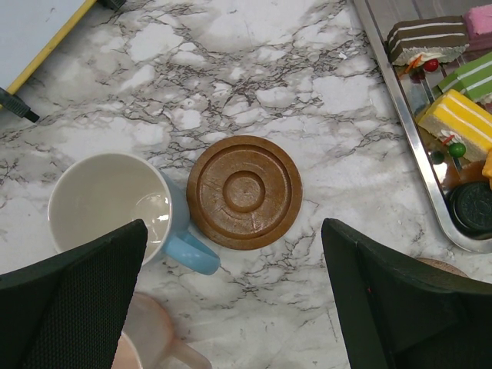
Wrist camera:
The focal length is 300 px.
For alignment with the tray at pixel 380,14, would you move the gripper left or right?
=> right
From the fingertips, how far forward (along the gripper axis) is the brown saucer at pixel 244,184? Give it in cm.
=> 11
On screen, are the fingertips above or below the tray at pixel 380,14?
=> Below
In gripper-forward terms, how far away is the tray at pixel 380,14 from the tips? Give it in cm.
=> 26
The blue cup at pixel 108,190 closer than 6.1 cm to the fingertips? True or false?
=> False
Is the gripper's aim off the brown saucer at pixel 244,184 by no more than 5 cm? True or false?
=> False
